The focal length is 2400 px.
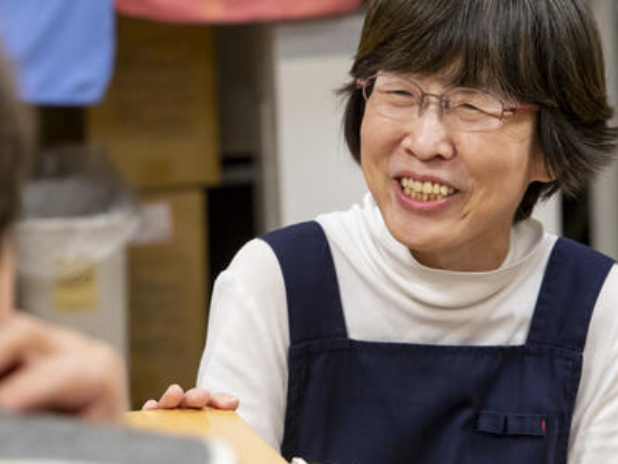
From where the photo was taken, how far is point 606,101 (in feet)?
7.88

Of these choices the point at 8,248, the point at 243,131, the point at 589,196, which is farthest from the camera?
the point at 243,131

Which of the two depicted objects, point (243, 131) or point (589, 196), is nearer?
point (589, 196)

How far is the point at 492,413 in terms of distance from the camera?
236 centimetres

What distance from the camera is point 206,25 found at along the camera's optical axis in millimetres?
4953

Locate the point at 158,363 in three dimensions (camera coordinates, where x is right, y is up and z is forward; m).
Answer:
(-0.32, -0.28, 5.17)

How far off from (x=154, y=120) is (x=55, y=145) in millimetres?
370

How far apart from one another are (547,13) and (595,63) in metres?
0.09

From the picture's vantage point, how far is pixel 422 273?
2416 millimetres

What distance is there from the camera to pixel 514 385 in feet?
7.82

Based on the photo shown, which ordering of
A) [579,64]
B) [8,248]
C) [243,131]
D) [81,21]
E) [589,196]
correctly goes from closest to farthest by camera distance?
[8,248]
[579,64]
[81,21]
[589,196]
[243,131]

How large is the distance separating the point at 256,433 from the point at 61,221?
261 cm

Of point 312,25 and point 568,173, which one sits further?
point 312,25

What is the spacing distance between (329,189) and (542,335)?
235cm

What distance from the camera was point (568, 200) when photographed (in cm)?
532

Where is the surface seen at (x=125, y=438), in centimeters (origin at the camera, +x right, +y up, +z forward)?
(-8, -9, 107)

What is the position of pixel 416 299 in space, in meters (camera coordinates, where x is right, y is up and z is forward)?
(0.11, -0.07, 2.43)

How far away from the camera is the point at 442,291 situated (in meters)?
2.41

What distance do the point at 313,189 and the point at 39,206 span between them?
23.3 inches

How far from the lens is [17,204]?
1.16 metres

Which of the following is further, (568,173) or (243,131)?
(243,131)

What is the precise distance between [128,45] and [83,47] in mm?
606

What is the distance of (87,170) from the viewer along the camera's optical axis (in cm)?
507
